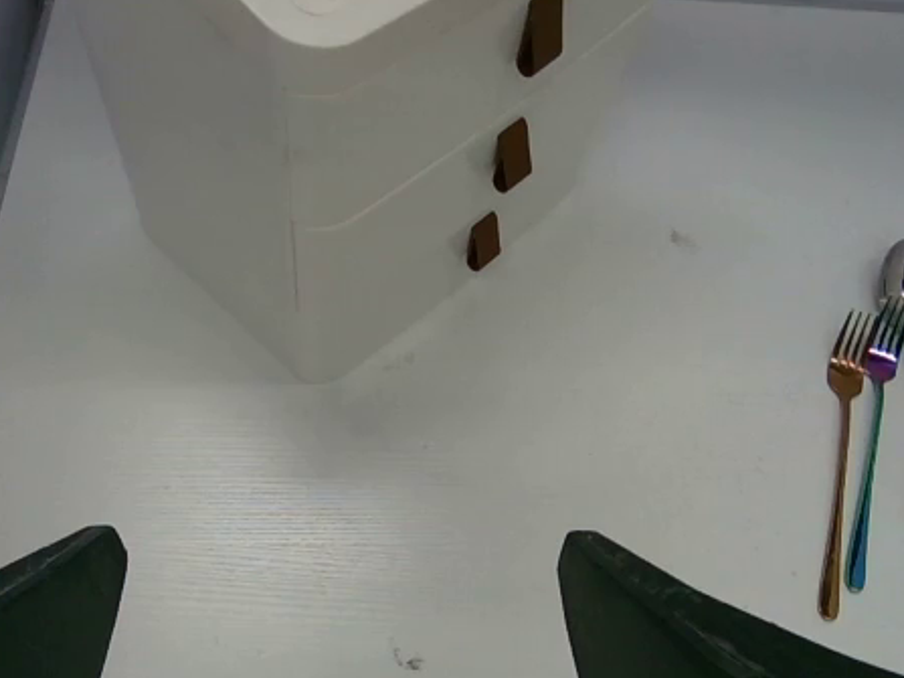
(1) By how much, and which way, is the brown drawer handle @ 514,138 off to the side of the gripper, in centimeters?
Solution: 8.0 centimeters right
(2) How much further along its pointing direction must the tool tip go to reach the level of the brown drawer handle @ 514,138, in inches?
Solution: 12.2 inches
